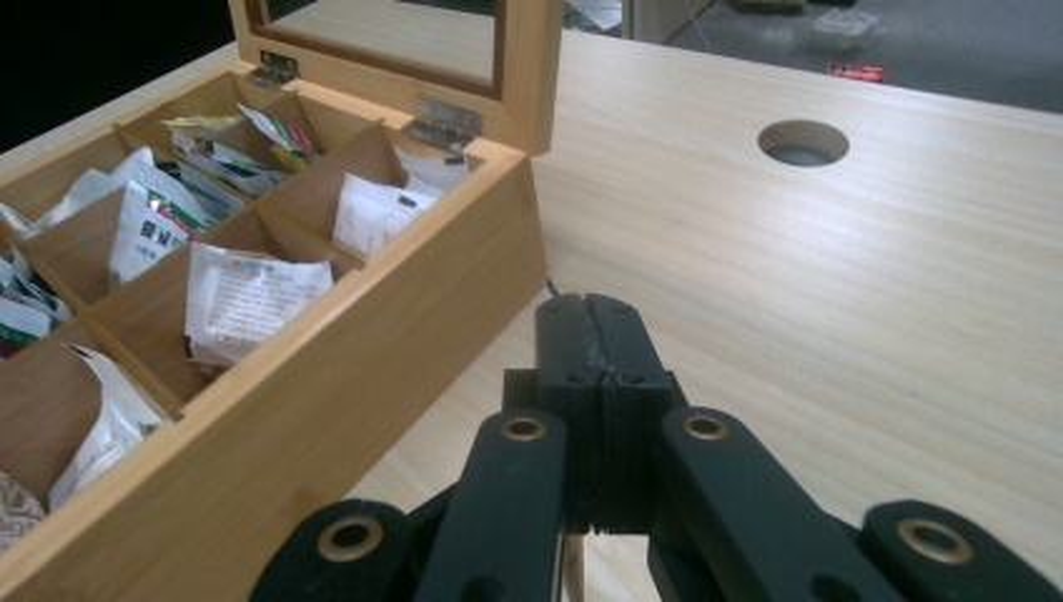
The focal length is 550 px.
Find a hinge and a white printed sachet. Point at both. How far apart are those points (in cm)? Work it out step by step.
Hinge: at (447, 126), depth ≈ 24.0 cm
White printed sachet: at (251, 289), depth ≈ 21.1 cm
Offset in the image plane ≈ 10.2 cm
Depth offset = 24.0 - 21.1 = 2.9 cm
Distance = √(offset in the image plane² + depth offset²) = √(10.2² + 2.9²) = 10.6 cm
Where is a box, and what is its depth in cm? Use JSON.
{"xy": [171, 533], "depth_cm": 15.5}
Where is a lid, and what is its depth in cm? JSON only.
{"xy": [399, 53], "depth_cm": 25.5}
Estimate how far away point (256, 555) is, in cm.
18.5
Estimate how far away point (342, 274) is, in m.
0.197
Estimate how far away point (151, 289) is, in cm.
19.9
